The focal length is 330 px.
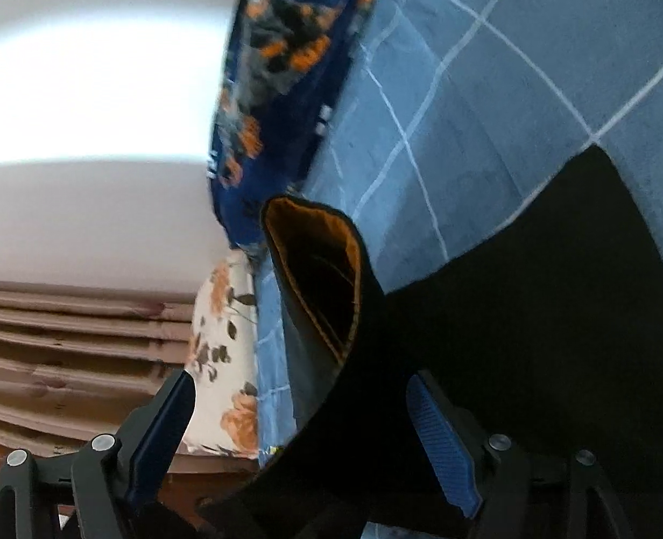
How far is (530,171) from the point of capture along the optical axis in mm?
148

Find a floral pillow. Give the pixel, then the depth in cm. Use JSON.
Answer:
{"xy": [226, 351], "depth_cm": 86.5}

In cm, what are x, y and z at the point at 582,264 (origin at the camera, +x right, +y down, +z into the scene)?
(11.0, -0.4, 11.4)

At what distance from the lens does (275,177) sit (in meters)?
0.516

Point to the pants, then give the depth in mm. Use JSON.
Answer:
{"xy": [570, 351], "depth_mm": 114}

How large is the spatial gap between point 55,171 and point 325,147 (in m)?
0.722

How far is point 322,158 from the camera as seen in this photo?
0.456 m

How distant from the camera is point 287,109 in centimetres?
41.7

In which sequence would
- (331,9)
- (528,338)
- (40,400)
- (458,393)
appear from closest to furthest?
(528,338) → (458,393) → (331,9) → (40,400)

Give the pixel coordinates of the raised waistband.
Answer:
[323, 287]

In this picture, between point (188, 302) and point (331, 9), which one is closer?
point (331, 9)

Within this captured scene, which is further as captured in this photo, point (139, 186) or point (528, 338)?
point (139, 186)

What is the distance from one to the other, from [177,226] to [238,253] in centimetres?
20.6

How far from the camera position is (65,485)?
0.148 feet

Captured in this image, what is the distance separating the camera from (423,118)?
237mm

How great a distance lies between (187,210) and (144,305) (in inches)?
22.67

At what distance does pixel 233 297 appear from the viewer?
34.64 inches

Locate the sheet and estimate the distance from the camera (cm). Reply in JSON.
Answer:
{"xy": [516, 55], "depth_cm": 14.5}

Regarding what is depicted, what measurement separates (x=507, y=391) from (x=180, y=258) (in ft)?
3.622

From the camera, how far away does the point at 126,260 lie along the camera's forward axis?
3.322ft

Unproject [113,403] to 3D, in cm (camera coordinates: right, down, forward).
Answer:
(-86.0, 52.9, 103.4)
